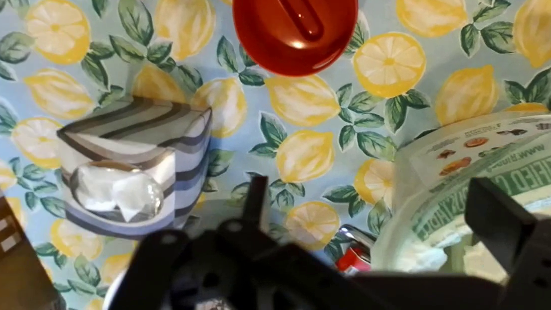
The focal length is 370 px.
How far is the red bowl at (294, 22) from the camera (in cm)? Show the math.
Actual size ≈ 12.7 cm
Edges: (234, 21), (356, 21)
Size in the image = 356 − 234 = 122 px
Depth = focal length × actual size / size in the image = 370 × 12.7 / 122 = 38.5 cm
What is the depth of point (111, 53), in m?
0.435
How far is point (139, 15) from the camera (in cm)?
41.7
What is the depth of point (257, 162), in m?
0.480
